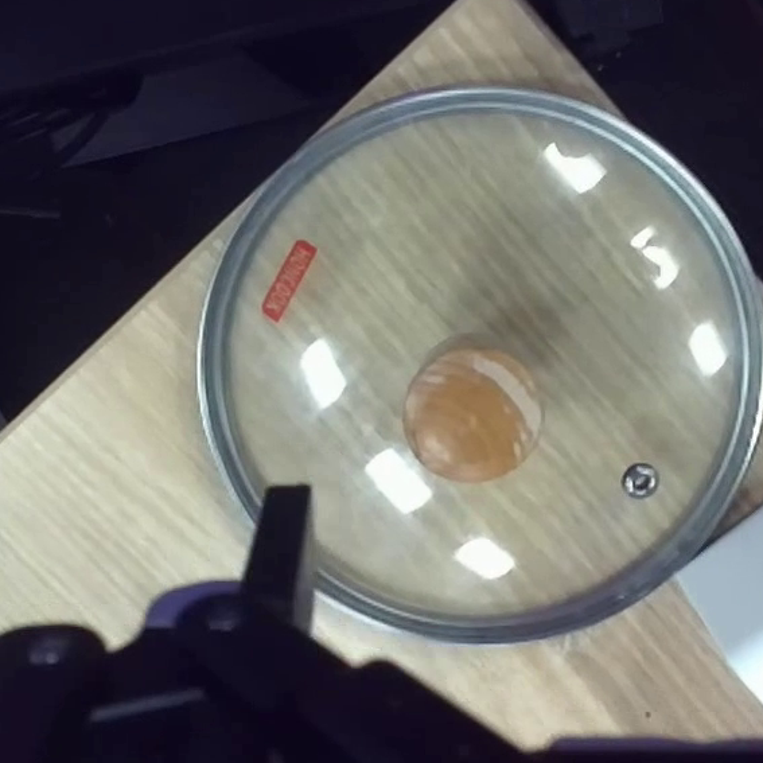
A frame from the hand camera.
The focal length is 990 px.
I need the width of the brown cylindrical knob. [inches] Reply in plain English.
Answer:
The brown cylindrical knob: about 1.4 in.
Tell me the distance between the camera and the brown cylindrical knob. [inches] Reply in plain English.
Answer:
10.2 in, roughly.
